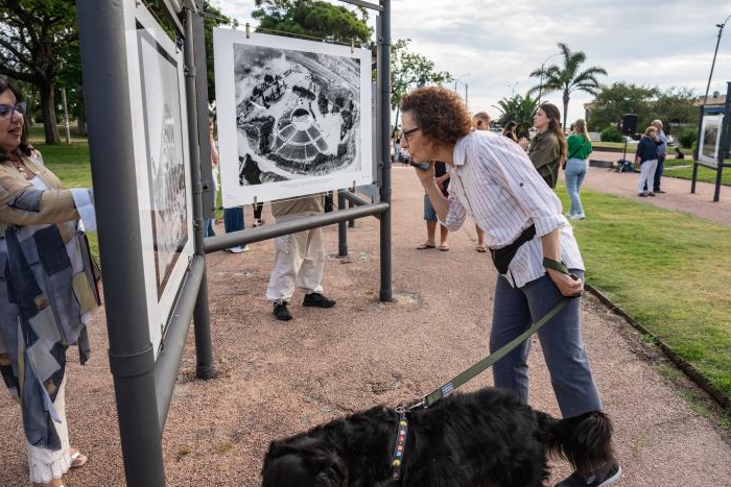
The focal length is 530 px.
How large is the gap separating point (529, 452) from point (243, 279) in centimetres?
496

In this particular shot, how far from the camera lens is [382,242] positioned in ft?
18.7

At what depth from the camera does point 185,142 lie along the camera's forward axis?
2888 mm

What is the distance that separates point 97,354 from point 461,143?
3.56m

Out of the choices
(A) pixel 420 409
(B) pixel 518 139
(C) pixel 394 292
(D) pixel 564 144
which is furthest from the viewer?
(B) pixel 518 139

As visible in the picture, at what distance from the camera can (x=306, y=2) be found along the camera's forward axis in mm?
24590

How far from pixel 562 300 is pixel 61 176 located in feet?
62.4

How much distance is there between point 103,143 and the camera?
47.3 inches

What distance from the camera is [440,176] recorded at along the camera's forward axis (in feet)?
25.5

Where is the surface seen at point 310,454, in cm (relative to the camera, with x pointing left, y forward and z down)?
(18, 176, 70)

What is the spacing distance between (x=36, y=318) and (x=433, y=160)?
2.01 m

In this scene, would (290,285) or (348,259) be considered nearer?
(290,285)

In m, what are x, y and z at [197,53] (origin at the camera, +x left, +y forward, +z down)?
(1.05, 3.31, -1.19)

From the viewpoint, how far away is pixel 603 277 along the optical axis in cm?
676

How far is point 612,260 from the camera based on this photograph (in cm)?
769

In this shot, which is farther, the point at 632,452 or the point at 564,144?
the point at 564,144

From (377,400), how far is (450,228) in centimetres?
134

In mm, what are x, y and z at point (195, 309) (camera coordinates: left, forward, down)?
(1215, 3766, 470)

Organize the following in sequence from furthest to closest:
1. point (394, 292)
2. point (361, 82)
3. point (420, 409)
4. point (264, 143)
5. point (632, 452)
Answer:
point (394, 292)
point (361, 82)
point (264, 143)
point (632, 452)
point (420, 409)

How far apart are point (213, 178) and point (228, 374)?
151cm

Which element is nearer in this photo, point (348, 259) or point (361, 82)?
point (361, 82)

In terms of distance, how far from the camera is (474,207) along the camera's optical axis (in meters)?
2.67

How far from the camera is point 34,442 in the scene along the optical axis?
232cm
